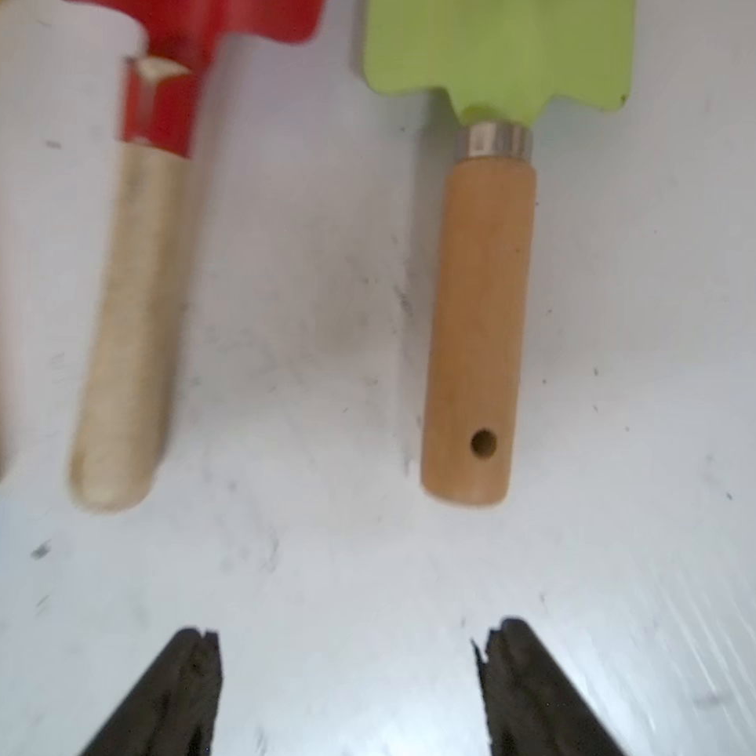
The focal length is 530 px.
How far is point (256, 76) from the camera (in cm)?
15.7
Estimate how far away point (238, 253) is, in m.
0.156
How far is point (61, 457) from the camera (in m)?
0.157
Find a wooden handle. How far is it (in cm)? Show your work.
Position in the image: (492, 184)
Opposite edges: (433, 326), (523, 334)
Apparent span = √((523 - 433)² + (334 - 326)²) = 90 px
True span ≈ 2.2 cm
Distance from the camera = focal length · true span / apparent span = 530 · 2.2 / 90 = 13.0 cm
